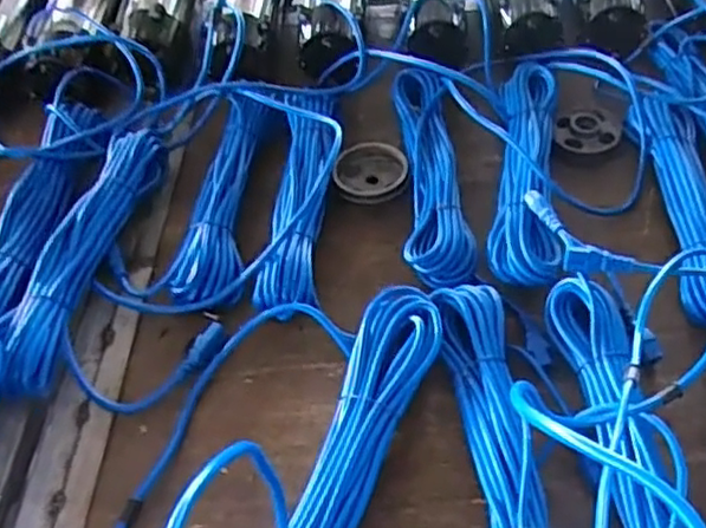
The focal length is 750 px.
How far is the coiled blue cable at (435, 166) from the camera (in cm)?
87.2
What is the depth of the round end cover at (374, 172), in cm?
89.6
